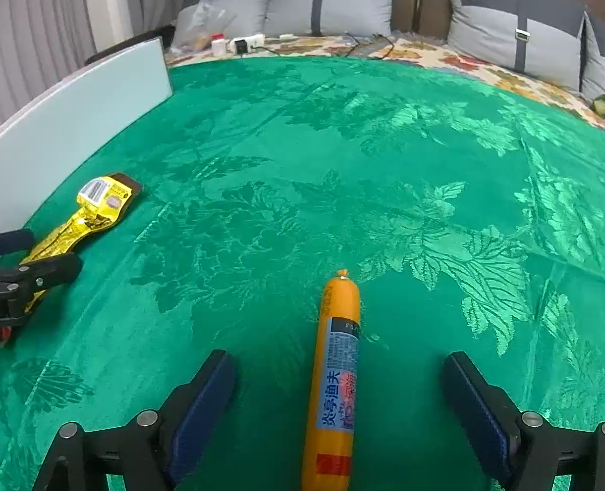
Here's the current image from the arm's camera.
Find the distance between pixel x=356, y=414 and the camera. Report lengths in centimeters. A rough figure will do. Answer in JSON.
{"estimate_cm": 10}
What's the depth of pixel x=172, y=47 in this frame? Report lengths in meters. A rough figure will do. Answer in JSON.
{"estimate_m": 1.17}
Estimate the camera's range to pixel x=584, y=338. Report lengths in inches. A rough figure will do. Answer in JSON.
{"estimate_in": 4}
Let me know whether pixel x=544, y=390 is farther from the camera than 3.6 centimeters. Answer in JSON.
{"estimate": true}
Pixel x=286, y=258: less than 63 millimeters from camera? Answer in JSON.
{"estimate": false}
